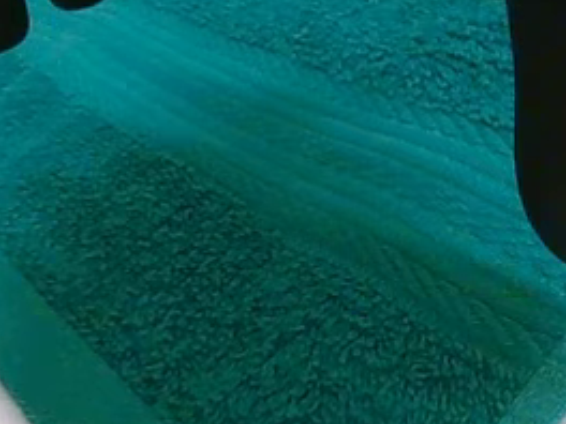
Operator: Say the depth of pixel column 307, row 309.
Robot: 6.2 in
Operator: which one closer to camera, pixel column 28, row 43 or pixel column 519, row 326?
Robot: pixel column 519, row 326
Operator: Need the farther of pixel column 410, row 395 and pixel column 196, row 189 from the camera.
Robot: pixel column 196, row 189
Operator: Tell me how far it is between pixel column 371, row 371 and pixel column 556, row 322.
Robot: 1.2 in
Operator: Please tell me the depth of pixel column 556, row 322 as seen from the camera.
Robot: 5.4 in
